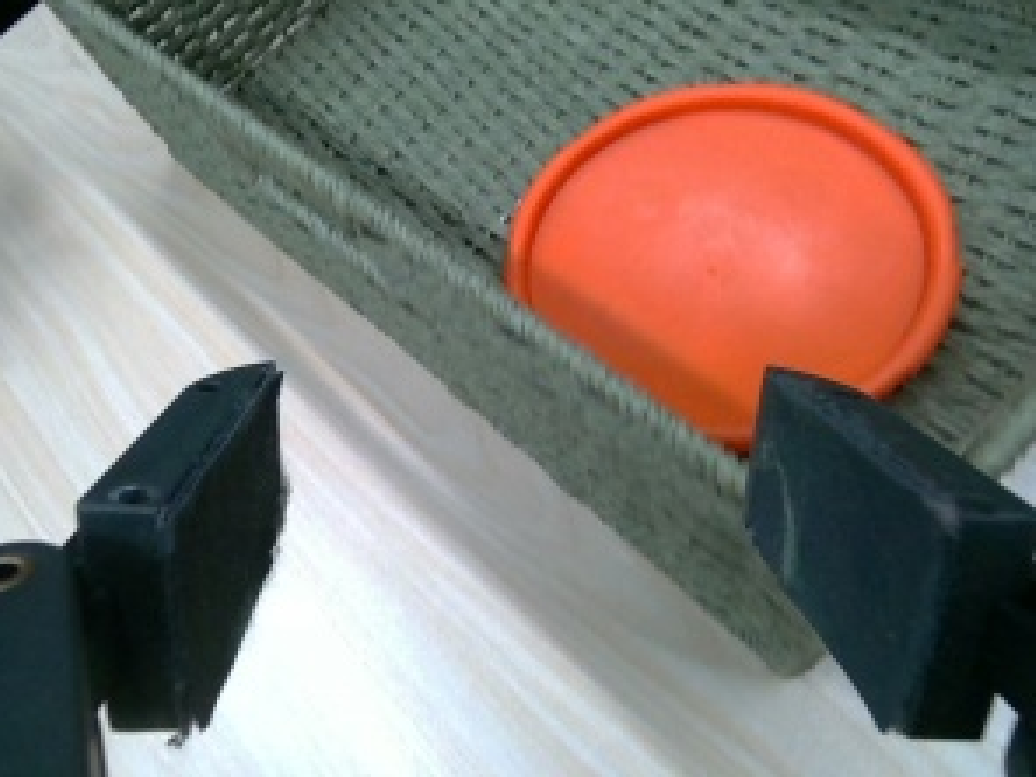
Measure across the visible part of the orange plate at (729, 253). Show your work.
Physical size ≈ 14.4 cm
Edge pixels: (590, 133), (915, 369)
Size in the image = √((915 − 590)² + (369 − 133)²) = 402 px
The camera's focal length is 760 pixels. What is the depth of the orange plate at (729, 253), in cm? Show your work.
Distance = focal length × physical size / size in the image = 760 × 14.4 / 402 = 27.2 cm
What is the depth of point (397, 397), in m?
0.306
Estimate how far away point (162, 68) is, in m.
0.250
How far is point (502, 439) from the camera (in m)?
0.285
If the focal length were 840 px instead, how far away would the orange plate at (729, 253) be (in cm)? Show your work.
Distance = focal length × physical size / size in the image = 840 × 14.4 / 402 = 30.1 cm
